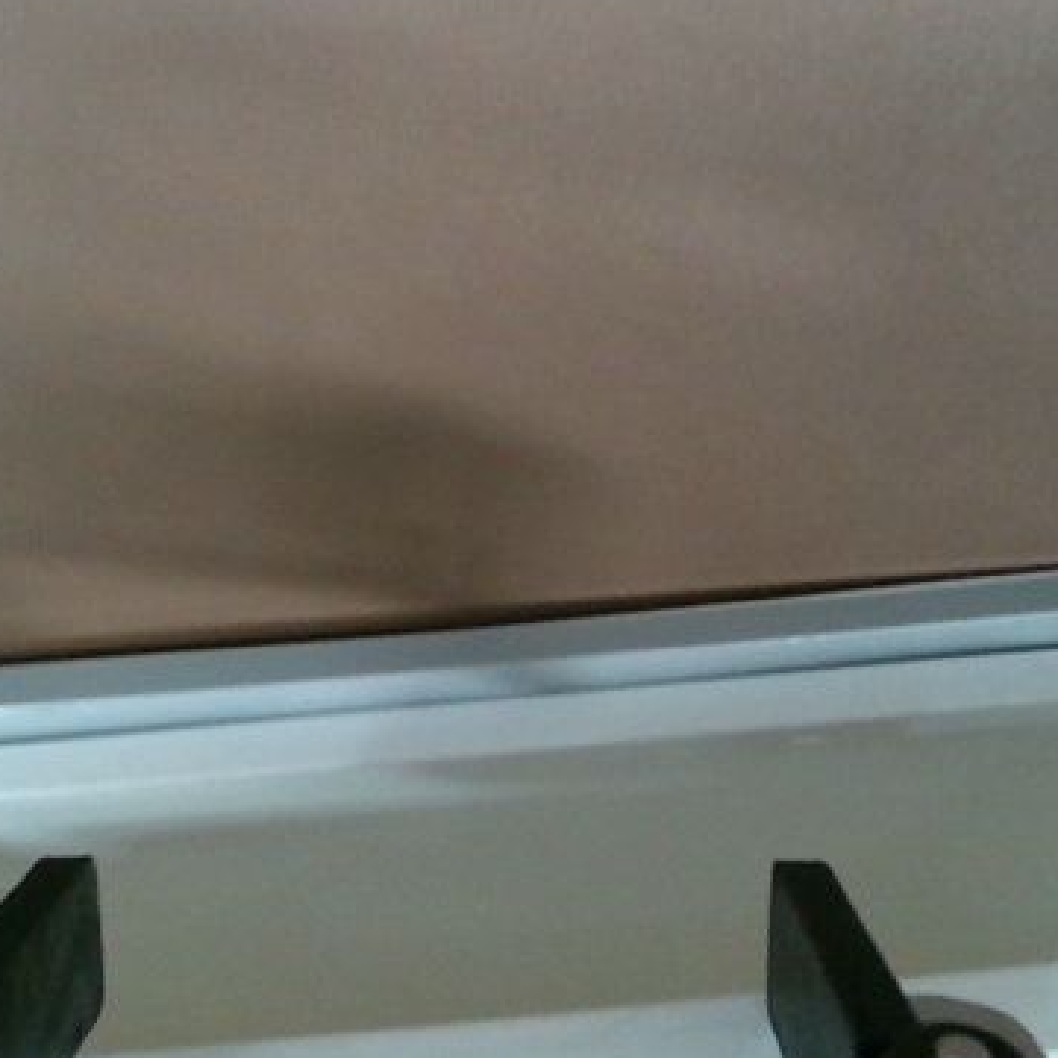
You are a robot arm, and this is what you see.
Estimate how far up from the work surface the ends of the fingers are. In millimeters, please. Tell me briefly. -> I'd estimate 66 mm.
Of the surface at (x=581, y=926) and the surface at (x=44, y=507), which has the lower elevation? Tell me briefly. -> The surface at (x=44, y=507) is lower.
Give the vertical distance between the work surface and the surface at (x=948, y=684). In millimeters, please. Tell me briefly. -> It's 22 mm up.
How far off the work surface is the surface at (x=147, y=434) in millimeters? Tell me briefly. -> Its height is 0 mm.
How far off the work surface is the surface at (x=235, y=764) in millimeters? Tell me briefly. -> It's 28 mm up.
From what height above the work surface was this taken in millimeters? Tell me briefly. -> It's 159 mm up.
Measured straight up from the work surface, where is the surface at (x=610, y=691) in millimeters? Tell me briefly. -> It's 19 mm up.
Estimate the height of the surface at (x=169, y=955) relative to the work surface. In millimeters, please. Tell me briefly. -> Its height is 29 mm.
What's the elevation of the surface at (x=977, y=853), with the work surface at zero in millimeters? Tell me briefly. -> Its height is 23 mm.
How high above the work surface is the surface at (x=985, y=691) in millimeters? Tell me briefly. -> Its height is 23 mm.
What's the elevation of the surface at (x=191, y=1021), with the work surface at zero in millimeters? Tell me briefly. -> Its height is 29 mm.
